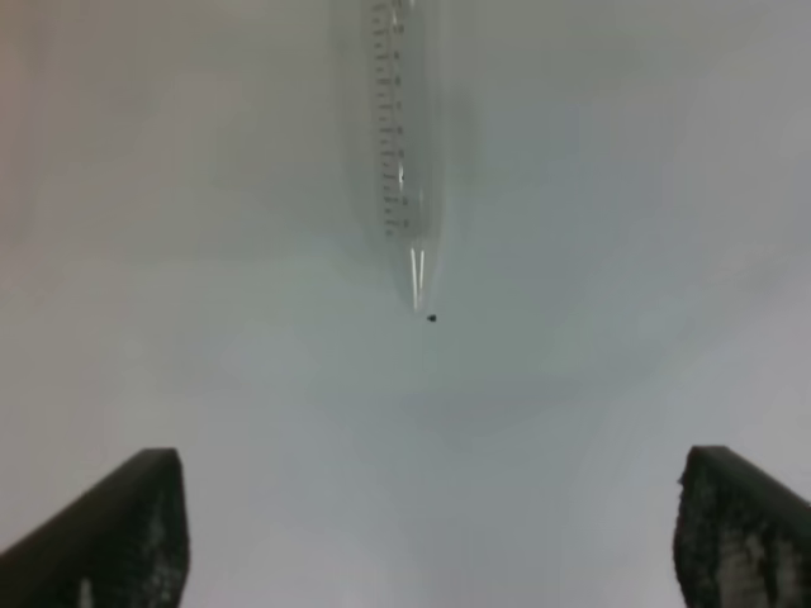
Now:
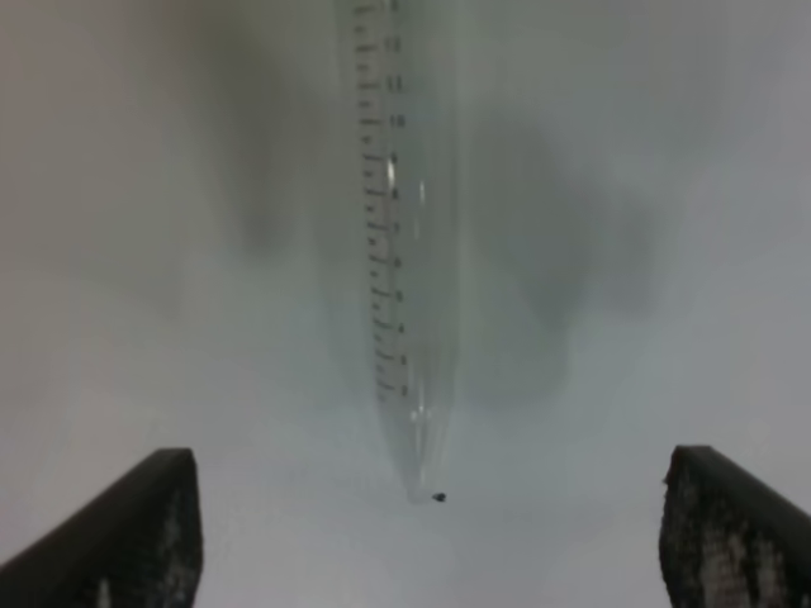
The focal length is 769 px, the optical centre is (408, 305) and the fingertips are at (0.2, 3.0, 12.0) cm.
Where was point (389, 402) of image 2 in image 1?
[393, 235]
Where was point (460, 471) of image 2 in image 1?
[453, 293]
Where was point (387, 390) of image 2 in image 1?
[392, 226]
